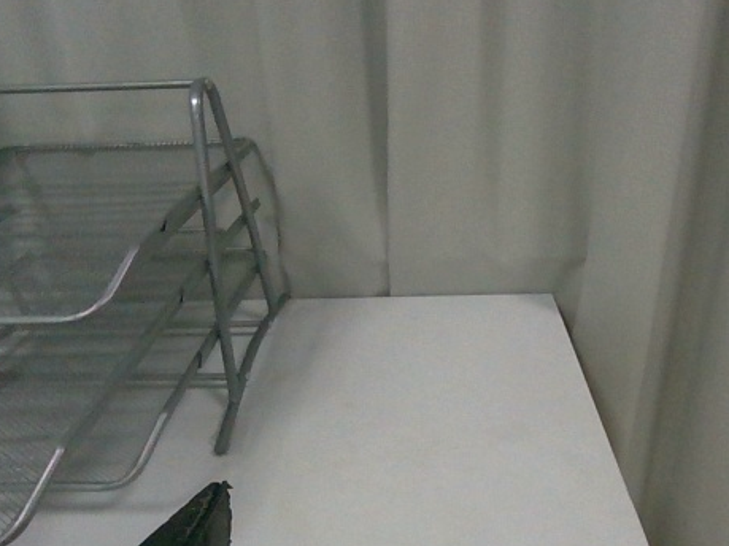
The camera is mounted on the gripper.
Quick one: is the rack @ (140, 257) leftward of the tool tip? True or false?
true
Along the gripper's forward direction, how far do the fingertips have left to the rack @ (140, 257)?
The rack @ (140, 257) is 29.0 cm ahead.
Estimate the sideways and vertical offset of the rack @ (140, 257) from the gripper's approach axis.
Shift 17.8 cm to the left and 8.0 cm down.
